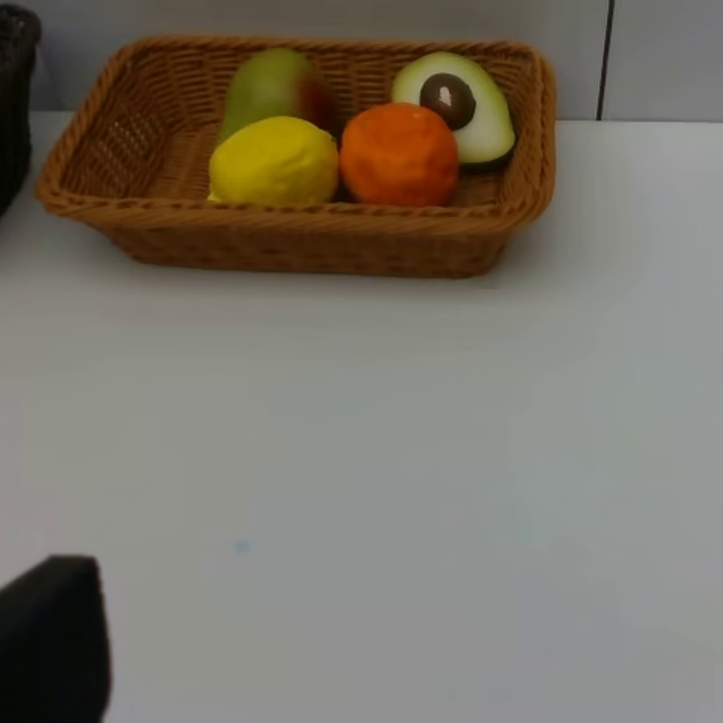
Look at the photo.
Q: Before I go further, how long is the orange-brown basket? Give it in centimetres. Round it.
A: 30cm
Q: I'd like to know the distance between the lemon at (273, 164) and the orange-brown basket at (308, 241). Give it in centimetres. Round it.
A: 5cm
Q: At what distance from the camera does the lemon appear? Give it in centimetres. Round it.
A: 53cm
